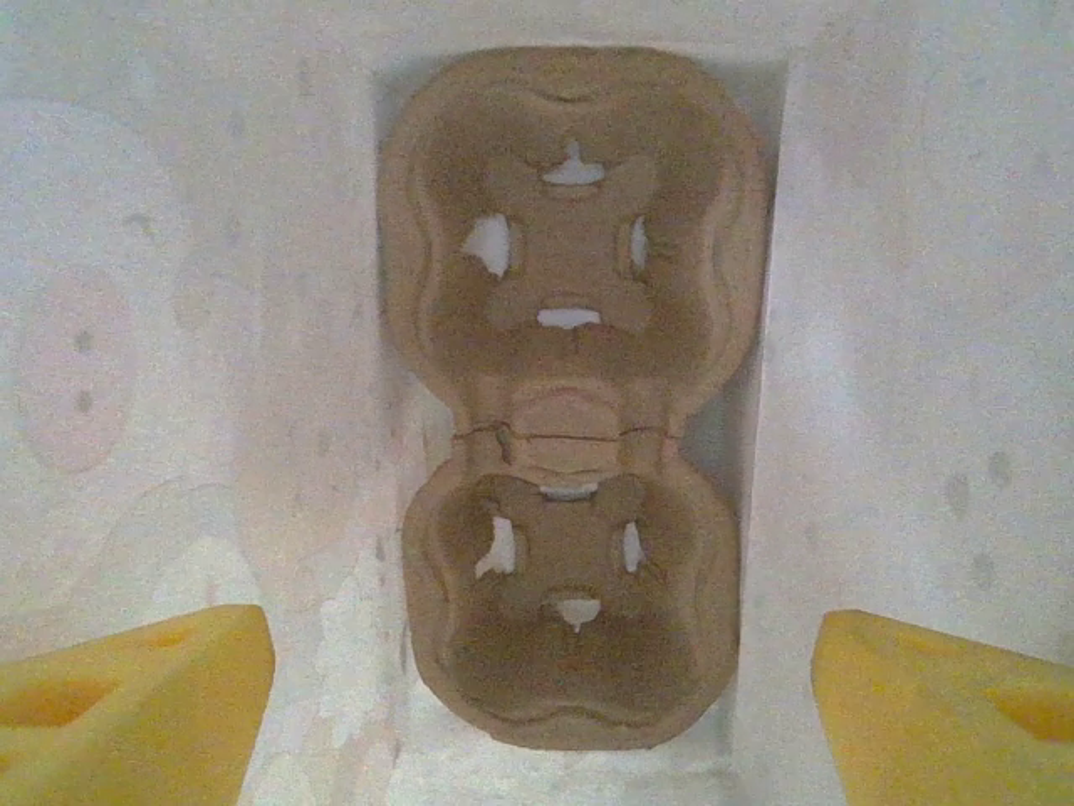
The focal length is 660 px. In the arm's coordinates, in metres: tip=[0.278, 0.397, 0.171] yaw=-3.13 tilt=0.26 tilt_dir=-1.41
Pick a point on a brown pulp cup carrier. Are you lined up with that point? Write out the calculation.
Brown pulp cup carrier: pixel (564, 465)
Spot straight below the gripper: (556, 440)
Error right in the picture ≈ 0.002 m
Error up in the picture ≈ -0.009 m
Picture right, in the arm's axes = (cos(yaw), sin(yaw)) = (cos(-3.13), sin(-3.13)) = (-1.000, -0.012)
Picture up, in the arm's axes = (-sin(yaw), cos(yaw)) = (0.012, -1.000)
Move = error right × picture right + error up × picture up = 0.002 × (-1.000, -0.012) + (-0.009) × (0.012, -1.000) = (-0.002, 0.009) m
New position = tip + move = (0.278, 0.397) + (-0.002, 0.009) = (0.276, 0.406) m
Distance to move = √((-0.002)² + 0.009²) = 0.009 m
Lined up (within 0.02 m)? 0.009 < 0.02, so yes
